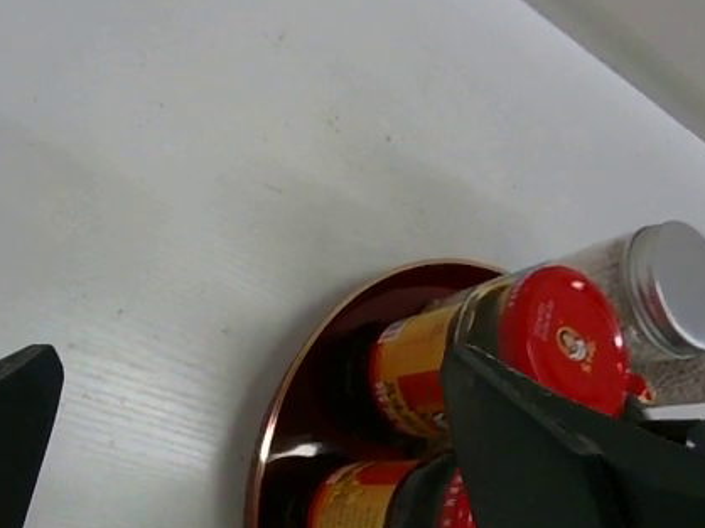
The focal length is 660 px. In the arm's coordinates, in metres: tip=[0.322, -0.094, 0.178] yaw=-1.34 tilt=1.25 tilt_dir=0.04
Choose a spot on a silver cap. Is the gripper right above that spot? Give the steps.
Silver cap: at (677, 279)
Going straight down, the gripper lands at: (68, 430)
Offset right in the image ≈ 0.204 m
Offset up in the image ≈ 0.057 m
Image right, in the arm's axes = (cos(yaw), sin(yaw)) = (cos(-1.34), sin(-1.34)) = (0.229, -0.973)
Image up, in the arm's axes = (-sin(yaw), cos(yaw)) = (0.973, 0.229)
Move = offset right * image right + offset up * image up = 0.204 * (0.229, -0.973) + 0.057 * (0.973, 0.229) = (0.102, -0.185) m
New position = tip + move = (0.322, -0.094) + (0.102, -0.185) = (0.424, -0.279) m
Distance to move = sqrt(0.102^2 + (-0.185)^2) = 0.211 m
Lined up (within 0.02 m)? 0.211 >= 0.02, so no
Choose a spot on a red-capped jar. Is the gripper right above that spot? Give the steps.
Red-capped jar: at (542, 319)
Going straight down, the gripper lands at: (68, 430)
Offset right in the image ≈ 0.135 m
Offset up in the image ≈ 0.034 m
Image right, in the arm's axes = (cos(yaw), sin(yaw)) = (cos(-1.34), sin(-1.34)) = (0.229, -0.973)
Image up, in the arm's axes = (-sin(yaw), cos(yaw)) = (0.973, 0.229)
Move = offset right * image right + offset up * image up = 0.135 * (0.229, -0.973) + 0.034 * (0.973, 0.229) = (0.064, -0.124) m
New position = tip + move = (0.322, -0.094) + (0.064, -0.124) = (0.386, -0.218) m
Distance to move = sqrt(0.064^2 + (-0.124)^2) = 0.140 m
Lined up (within 0.02 m)? 0.140 >= 0.02, so no
